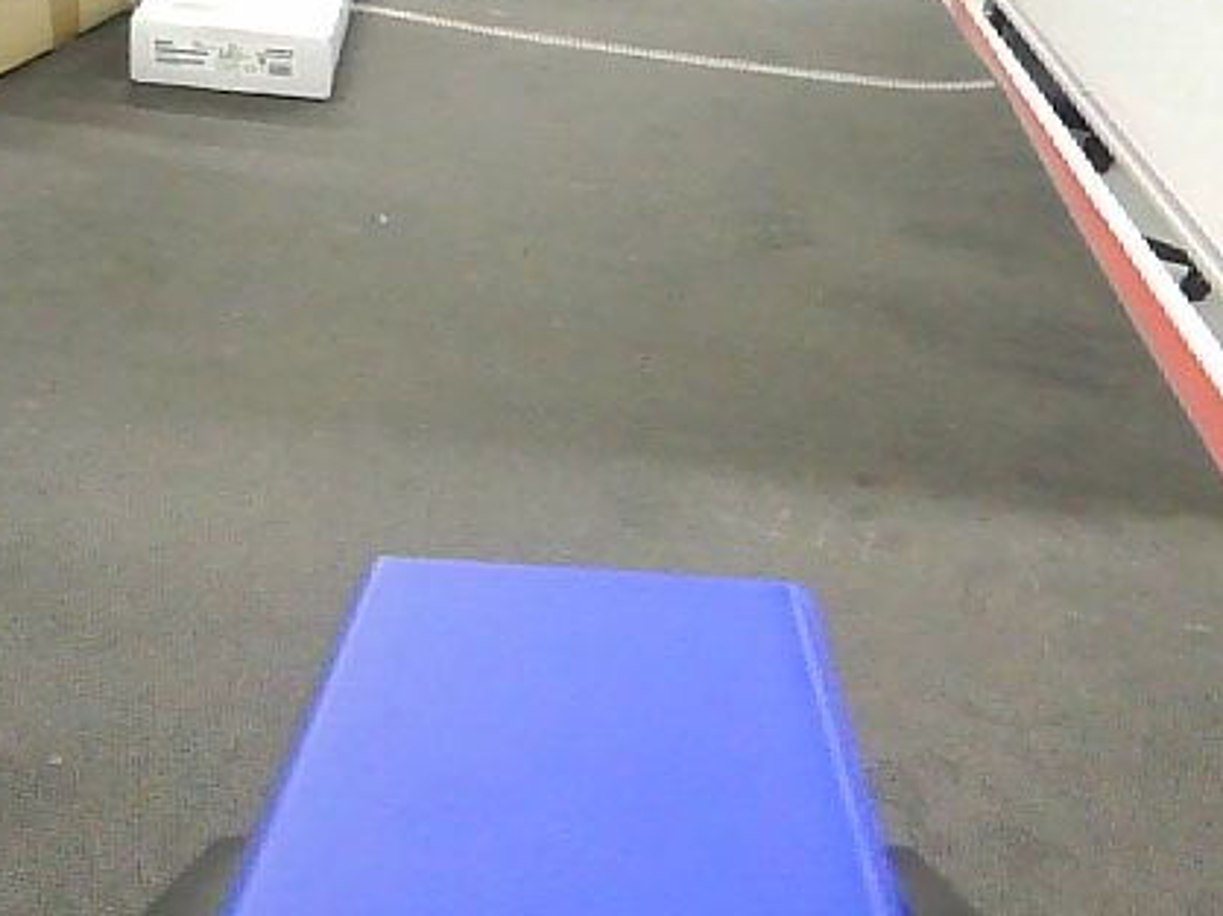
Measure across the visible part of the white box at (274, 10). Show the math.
True size ≈ 14.4 cm
Opposite edges: (146, 1), (347, 16)
Size in the image = sqrt((347 - 146)^2 + (16 - 1)^2) = 202 px
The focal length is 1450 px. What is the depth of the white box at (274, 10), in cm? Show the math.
Depth = focal length * true size / size in the image = 1450 * 14.4 / 202 = 103.4 cm
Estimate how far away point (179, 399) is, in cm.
66.9
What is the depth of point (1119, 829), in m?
0.495
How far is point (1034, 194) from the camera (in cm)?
106.5
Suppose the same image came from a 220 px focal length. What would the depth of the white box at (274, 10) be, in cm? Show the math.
Depth = focal length * true size / size in the image = 220 * 14.4 / 202 = 15.7 cm
